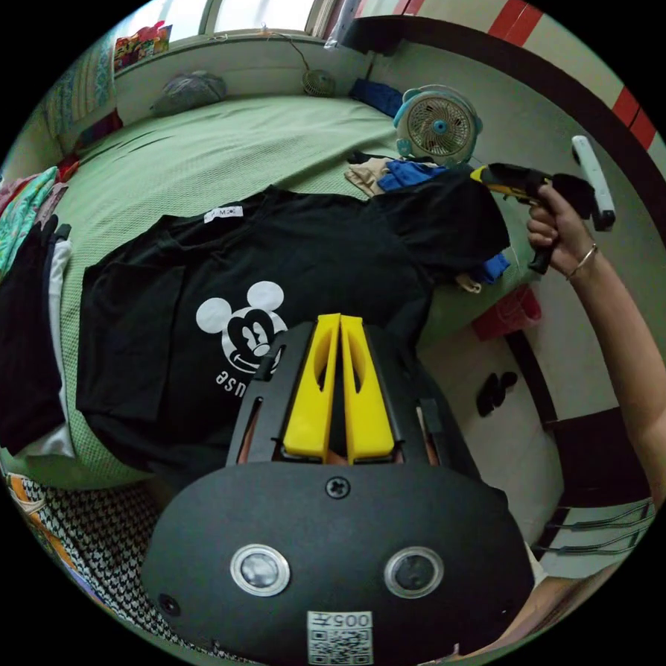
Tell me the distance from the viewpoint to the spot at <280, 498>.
Close to 45 mm.
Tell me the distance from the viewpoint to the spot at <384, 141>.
Close to 529 mm.
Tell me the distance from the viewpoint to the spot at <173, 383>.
Close to 212 mm.
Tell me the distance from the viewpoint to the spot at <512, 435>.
Close to 844 mm.
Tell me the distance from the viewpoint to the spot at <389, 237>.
Close to 339 mm.
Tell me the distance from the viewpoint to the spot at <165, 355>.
Close to 216 mm.
